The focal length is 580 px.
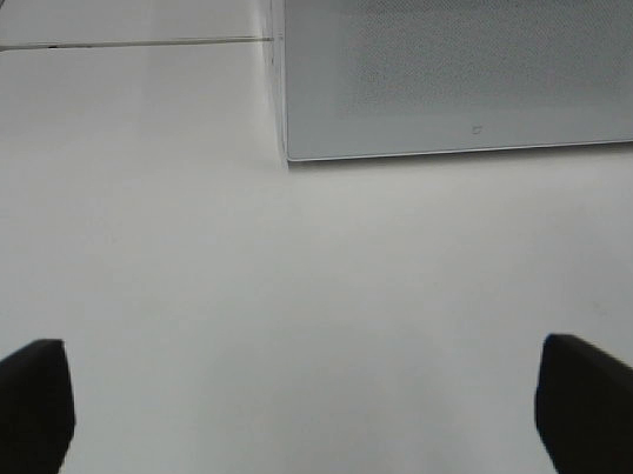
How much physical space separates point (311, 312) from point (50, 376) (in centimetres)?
31.3

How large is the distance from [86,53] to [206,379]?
0.438 meters

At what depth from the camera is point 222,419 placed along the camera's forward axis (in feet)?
1.201

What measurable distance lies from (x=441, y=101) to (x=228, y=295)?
0.225 m

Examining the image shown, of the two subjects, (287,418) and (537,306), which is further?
(537,306)

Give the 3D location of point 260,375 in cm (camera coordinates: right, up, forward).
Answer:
(-3.7, -9.2, 38.5)

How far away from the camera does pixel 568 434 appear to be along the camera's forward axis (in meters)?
0.112

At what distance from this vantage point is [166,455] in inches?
13.84

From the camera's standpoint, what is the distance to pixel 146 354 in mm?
396

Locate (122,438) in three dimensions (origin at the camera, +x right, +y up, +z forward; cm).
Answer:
(-11.9, -12.3, 35.9)

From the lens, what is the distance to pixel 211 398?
37.5cm

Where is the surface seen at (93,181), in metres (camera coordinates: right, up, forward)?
(-0.196, 0.049, 0.510)

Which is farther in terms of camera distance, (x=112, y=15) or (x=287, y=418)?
(x=112, y=15)

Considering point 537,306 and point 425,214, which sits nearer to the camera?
point 537,306

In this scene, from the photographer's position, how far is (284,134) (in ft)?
1.581

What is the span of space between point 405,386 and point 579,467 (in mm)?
277

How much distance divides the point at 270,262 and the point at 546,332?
204 mm

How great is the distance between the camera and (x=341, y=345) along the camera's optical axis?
40.0cm

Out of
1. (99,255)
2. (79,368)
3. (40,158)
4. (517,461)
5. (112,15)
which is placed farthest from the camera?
(112,15)

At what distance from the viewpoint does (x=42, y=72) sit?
62.3 cm

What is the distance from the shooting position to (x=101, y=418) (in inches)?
14.46

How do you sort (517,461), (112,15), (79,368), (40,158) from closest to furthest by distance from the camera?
(517,461), (79,368), (40,158), (112,15)

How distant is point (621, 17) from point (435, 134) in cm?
15.3
